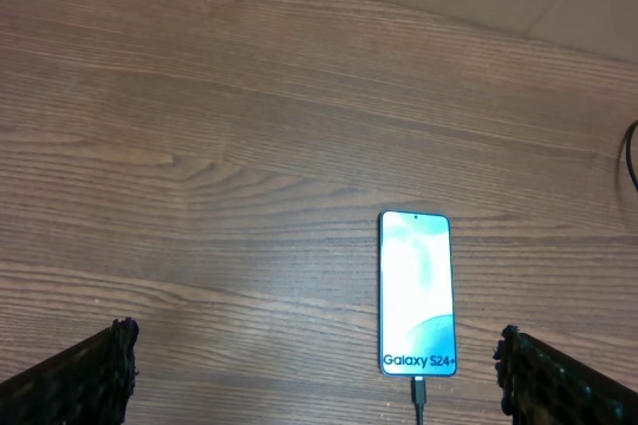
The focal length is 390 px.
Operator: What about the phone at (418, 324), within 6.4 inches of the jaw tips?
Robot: No
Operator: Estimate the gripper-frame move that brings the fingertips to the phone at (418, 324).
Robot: Right: 3.7 inches, down: 7.2 inches and forward: 8.3 inches
